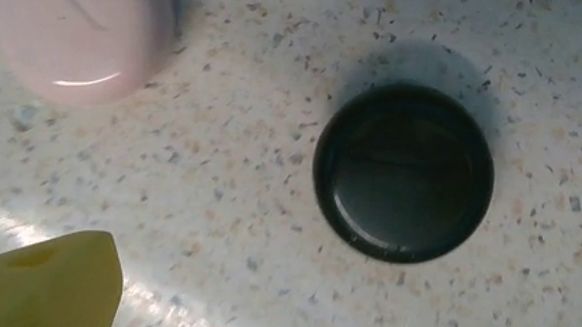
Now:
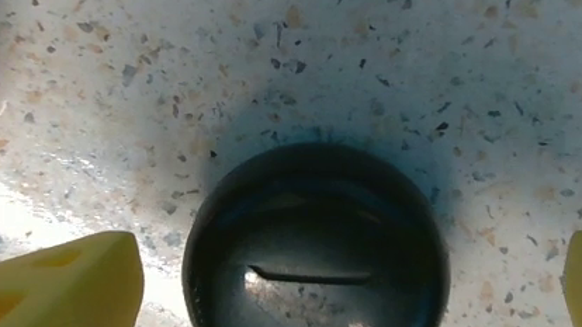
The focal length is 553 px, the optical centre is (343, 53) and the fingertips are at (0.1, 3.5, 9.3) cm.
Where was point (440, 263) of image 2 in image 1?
[488, 163]
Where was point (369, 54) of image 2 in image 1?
[438, 31]
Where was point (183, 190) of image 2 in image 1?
[307, 122]
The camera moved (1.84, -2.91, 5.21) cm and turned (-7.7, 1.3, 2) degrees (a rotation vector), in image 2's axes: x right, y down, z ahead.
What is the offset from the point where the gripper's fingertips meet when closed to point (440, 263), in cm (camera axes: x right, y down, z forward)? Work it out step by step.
In image 1: (488, 163)
Lens distortion: small
Without the rotation = (488, 163) rotated by (7.7, -1.3, -2) degrees = (475, 82)
Disparity in y = 82 - 263 = -181 px
Pixels from centre = 82 - 53 = 29 px
Depth = (focal length * move down - pixels from centre * move ahead) / disparity = (553 * (-2.91) - 29 * 5.21) / (-181) = (-1609.23 - 151.09) / (-181) = -1760.32 / (-181) = 9.7 cm
Right of the camera = (x - centre x) * depth / focal length = (440 - 343) * 9.7 / 553 = 1.7 cm
Down from the camera = (y - centre y) * depth / focal length = (263 - 53) * 9.7 / 553 = 3.7 cm
From the fingertips = (right, down, depth) - fingertips = (1.7, 3.7, 9.7) - (0.1, 3.5, 9.3) = (1.6, 0.2, 0.4) cm
Between the fingers? yes
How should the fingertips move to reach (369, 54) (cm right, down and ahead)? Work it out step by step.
In image 1: (438, 31)
Lens distortion: small
Without the rotation = (438, 31) rotated by (7.7, -1.3, -2) degrees = (424, -47)
Disparity in y = -47 - 54 = -101 px
Pixels from centre = -47 - 53 = -100 px
Depth = (focal length * move down - pixels from centre * move ahead) / disparity = (553 * (-2.91) - (-100) * 5.21) / (-101) = (-1609.23 - (-521)) / (-101) = -1088.23 / (-101) = 10.8 cm
Right of the camera = (x - centre x) * depth / focal length = (369 - 343) * 10.8 / 553 = 0.5 cm
Down from the camera = (y - centre y) * depth / focal length = (54 - 53) * 10.8 / 553 = 0.0 cm
From the fingertips = (right, down, depth) - fingertips = (0.5, 0.0, 10.8) - (0.1, 3.5, 9.3) = (0.4, -3.5, 1.5) cm
Between the fingers? no
